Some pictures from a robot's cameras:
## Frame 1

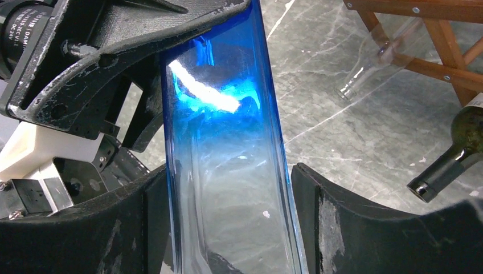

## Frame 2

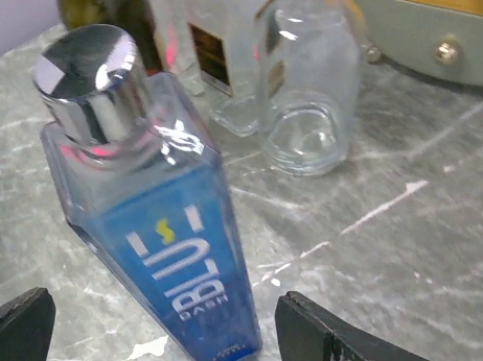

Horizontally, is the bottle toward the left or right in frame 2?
Left

